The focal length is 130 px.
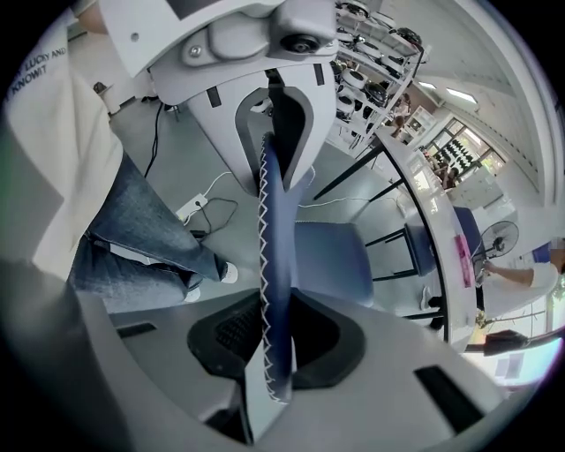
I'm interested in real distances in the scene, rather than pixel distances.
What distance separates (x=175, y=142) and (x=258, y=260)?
1.57 metres

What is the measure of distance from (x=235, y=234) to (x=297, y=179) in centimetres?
86.4

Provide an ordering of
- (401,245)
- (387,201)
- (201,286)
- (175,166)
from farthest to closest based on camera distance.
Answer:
(387,201)
(401,245)
(175,166)
(201,286)

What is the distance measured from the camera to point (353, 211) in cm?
123.4

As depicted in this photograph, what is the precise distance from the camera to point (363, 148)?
6.617 ft

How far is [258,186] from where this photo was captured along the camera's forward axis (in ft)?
0.40

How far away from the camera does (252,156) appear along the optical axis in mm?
105

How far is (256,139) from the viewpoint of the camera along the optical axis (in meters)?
1.36

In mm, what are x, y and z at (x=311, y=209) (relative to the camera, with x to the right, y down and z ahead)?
(247, -133, 1126)

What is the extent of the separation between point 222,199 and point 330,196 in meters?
0.98

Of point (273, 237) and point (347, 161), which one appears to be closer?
point (273, 237)

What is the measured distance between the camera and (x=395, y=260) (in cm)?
110.8

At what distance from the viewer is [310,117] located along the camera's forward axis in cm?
8.2

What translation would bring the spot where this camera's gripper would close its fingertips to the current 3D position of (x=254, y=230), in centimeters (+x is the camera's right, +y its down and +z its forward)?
(-19.4, -1.2, 84.9)

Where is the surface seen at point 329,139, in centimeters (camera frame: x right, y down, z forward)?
(83.4, -151.9, 204.4)

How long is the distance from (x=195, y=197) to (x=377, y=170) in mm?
3106

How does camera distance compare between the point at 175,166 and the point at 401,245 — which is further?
the point at 401,245

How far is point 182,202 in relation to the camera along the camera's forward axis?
2.924 feet

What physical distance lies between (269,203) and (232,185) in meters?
1.07

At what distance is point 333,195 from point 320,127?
127.1 centimetres

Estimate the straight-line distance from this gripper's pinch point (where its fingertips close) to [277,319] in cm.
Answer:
2.9

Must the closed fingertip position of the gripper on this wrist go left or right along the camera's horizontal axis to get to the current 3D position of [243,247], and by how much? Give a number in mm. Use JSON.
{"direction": "left", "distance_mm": 262}

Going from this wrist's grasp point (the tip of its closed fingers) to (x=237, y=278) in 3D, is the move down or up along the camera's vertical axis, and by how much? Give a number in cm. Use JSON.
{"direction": "down", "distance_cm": 28.9}

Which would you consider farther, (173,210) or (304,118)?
(173,210)

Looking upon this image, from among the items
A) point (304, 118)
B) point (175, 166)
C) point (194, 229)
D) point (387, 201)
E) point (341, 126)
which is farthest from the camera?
point (341, 126)

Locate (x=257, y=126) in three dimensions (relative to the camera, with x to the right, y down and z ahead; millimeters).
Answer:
(-321, -1267, 1474)

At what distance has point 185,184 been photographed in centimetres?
95.6
